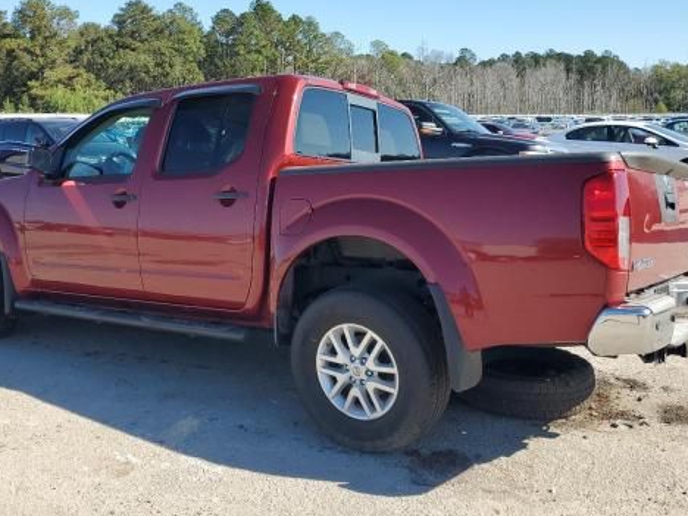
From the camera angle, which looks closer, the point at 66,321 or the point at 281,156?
the point at 281,156

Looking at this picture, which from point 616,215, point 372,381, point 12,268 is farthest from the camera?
point 12,268

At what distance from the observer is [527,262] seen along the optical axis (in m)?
3.50

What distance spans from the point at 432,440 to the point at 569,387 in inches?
33.6

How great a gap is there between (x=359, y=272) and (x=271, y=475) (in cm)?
126

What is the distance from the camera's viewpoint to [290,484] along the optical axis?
12.0 feet

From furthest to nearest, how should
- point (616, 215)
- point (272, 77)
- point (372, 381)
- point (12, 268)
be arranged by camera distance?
point (12, 268), point (272, 77), point (372, 381), point (616, 215)

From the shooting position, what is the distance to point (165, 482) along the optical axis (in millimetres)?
3663

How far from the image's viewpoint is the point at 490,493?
360 centimetres

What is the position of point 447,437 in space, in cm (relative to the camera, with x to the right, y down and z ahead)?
(57, 99, 425)

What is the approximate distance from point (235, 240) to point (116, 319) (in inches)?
46.4

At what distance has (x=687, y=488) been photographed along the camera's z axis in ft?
12.0

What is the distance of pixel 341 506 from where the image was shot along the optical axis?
11.3ft

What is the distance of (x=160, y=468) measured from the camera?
382 centimetres

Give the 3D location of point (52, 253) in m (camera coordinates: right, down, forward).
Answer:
(-2.16, -0.03, 5.48)

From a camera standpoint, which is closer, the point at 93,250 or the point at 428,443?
the point at 428,443

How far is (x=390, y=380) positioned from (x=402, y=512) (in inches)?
28.8

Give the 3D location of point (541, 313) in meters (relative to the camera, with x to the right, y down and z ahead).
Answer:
(0.91, 0.25, 3.53)

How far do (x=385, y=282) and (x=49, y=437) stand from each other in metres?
2.06

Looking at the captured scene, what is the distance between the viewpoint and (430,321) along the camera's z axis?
3927 millimetres

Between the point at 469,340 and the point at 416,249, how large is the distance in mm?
508

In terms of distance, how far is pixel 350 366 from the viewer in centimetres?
400

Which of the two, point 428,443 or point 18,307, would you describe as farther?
point 18,307
